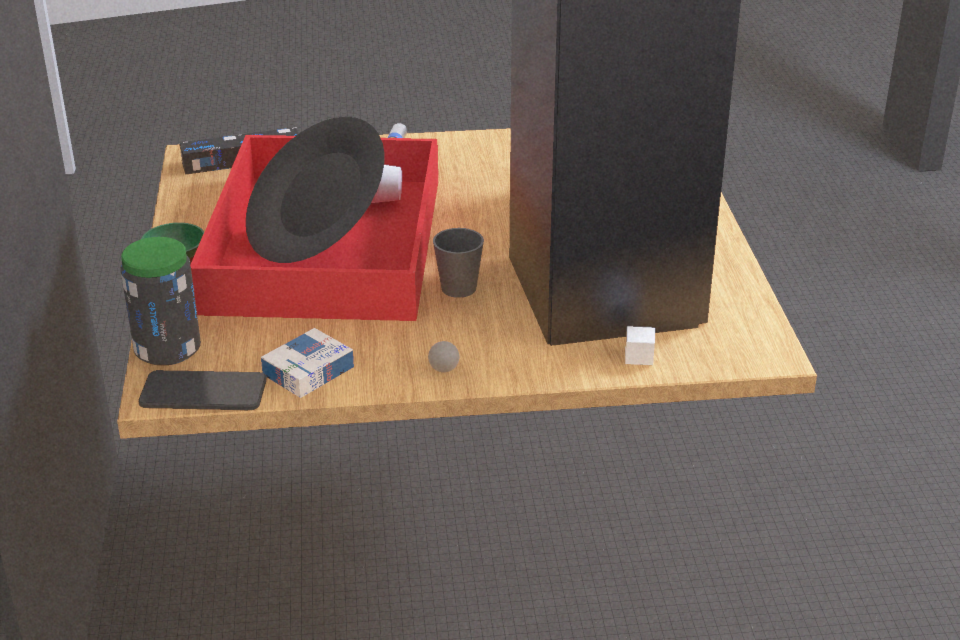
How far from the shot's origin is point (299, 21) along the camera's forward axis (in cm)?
455.8

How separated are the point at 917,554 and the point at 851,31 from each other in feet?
7.986

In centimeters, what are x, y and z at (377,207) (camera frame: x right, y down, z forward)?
(-15.6, -17.2, 216.1)

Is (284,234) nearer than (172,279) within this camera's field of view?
No

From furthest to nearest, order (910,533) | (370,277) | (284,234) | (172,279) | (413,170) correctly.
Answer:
(910,533), (413,170), (284,234), (370,277), (172,279)

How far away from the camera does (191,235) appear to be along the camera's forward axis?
2.066 m

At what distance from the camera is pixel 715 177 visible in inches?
69.70

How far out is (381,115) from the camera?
3.969m

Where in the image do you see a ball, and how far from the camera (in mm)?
(443,356), 1779 mm

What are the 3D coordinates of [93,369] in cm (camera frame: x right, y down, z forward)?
(-68.6, 8.8, 251.1)

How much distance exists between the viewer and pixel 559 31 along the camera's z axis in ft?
5.308

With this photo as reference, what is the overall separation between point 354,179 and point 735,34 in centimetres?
58.4

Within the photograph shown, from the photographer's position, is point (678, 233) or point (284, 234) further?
point (284, 234)

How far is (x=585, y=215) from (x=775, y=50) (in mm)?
2797

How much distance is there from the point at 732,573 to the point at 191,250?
1087 millimetres

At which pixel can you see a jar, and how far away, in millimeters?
(160, 301), 1759 millimeters

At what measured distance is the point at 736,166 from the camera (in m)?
3.705

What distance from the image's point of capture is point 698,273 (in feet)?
6.035

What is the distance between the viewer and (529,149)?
71.94 inches
